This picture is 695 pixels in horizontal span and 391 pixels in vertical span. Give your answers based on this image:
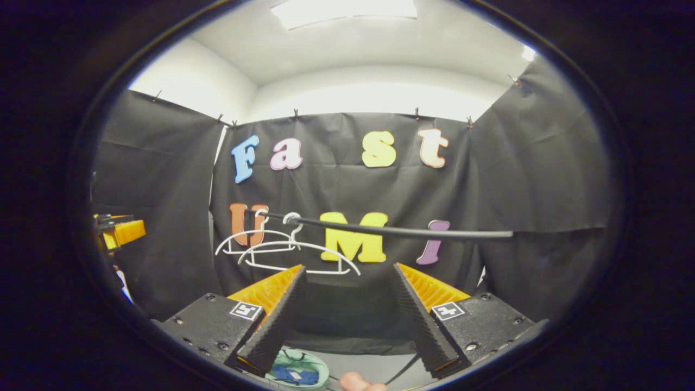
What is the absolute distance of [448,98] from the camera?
113.6 cm

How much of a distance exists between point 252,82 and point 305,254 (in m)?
2.23

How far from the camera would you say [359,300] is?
2.797 feet

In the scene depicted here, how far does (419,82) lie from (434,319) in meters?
1.90

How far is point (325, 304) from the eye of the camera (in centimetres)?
85.7

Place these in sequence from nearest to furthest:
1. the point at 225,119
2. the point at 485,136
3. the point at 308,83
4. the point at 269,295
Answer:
the point at 269,295 → the point at 485,136 → the point at 225,119 → the point at 308,83

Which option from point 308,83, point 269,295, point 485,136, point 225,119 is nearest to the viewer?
point 269,295

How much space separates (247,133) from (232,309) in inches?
51.86

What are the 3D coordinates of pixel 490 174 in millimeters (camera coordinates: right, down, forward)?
(829, -168, 757)

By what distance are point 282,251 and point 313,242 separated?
20.1 cm

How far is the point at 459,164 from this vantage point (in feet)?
2.92

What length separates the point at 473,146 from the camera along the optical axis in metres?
0.90

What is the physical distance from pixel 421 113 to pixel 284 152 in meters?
0.97

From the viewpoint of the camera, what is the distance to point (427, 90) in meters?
1.19

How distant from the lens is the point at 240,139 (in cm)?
101.0

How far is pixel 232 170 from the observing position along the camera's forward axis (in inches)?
38.45

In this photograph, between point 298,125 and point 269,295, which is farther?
point 298,125

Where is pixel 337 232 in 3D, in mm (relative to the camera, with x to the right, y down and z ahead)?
(-58, 192, 894)

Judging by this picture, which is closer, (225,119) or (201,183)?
(201,183)

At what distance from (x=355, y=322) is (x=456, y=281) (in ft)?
2.30

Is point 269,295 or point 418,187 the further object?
point 418,187

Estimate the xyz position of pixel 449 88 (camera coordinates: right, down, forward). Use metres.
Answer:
(0.993, -1.246, 1.142)

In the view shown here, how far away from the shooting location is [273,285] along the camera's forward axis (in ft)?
0.36
